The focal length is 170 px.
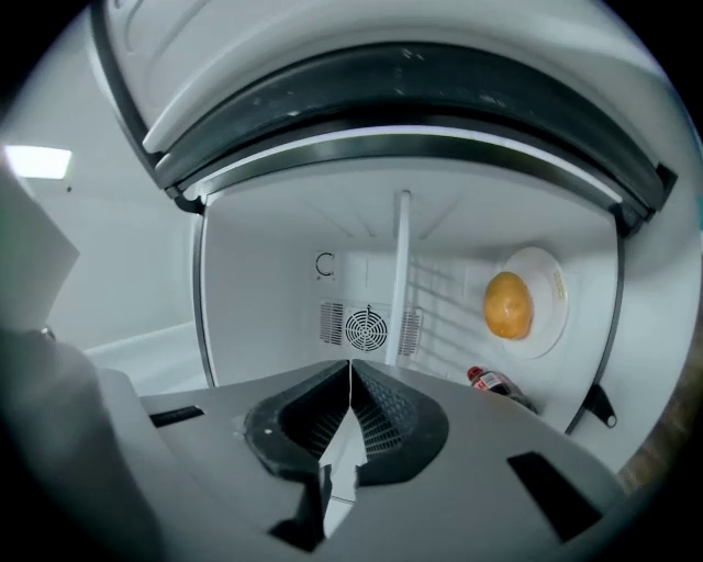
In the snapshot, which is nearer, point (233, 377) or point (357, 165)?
point (357, 165)

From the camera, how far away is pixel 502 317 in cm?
15.9

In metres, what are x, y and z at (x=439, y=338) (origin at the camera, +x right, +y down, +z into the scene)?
(0.162, 0.110, 0.273)

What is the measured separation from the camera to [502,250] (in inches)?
8.72

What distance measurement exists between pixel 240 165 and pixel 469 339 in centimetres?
38.7

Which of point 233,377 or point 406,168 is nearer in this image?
point 406,168

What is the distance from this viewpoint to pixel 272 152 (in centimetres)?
7.7

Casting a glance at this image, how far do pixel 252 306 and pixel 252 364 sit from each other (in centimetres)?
8.7

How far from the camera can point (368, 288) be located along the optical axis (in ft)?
1.00

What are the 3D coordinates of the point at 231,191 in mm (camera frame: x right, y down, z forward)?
(-110, -80, 121)

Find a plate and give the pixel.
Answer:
(553,287)

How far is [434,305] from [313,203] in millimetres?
254

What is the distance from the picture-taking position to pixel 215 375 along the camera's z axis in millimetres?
145

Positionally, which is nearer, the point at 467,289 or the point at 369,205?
the point at 369,205

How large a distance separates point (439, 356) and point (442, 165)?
31.0 centimetres

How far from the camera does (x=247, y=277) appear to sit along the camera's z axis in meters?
0.19

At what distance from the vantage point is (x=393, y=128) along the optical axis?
0.209 feet

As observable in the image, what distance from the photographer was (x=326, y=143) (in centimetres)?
7.8
